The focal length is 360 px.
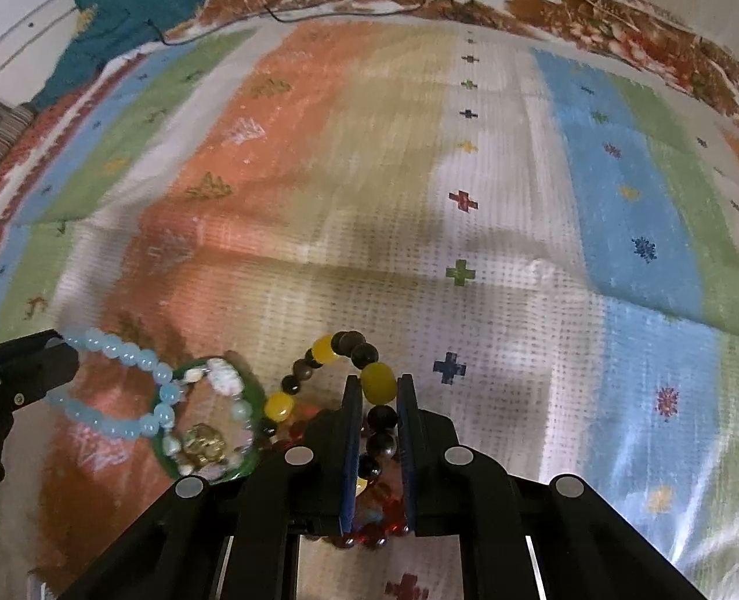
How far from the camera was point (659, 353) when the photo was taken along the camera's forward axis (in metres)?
0.161

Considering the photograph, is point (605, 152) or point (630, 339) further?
point (605, 152)

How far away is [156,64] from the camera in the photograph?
0.395 metres

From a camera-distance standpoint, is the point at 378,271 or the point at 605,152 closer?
the point at 378,271

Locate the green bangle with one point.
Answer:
[167, 462]

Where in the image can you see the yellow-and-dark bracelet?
(327,360)

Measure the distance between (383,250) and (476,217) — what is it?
64 millimetres

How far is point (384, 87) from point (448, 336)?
246 millimetres

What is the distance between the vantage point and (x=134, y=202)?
0.241 m

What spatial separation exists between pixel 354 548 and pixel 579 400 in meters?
0.133

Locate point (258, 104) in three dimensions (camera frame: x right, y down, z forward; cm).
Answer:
(-10.7, -18.5, 29.1)

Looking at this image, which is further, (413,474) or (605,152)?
(605,152)

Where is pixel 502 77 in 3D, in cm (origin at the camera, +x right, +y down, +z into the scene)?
(13.6, -23.4, 30.2)

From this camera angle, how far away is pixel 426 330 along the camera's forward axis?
18.1cm

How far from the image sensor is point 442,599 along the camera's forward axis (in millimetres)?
118

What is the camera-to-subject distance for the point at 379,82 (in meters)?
0.297

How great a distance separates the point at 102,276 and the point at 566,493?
0.946ft

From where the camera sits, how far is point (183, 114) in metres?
0.299

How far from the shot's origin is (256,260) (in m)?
0.209

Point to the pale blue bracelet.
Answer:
(113, 389)
